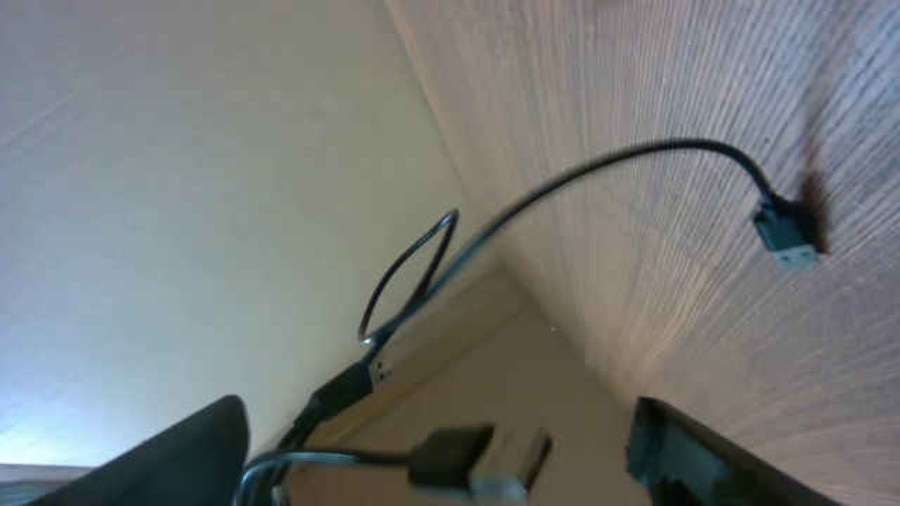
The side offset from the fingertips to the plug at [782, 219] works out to 12.0 centimetres right.
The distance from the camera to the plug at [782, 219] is 16.2 centimetres.
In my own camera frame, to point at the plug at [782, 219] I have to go up.
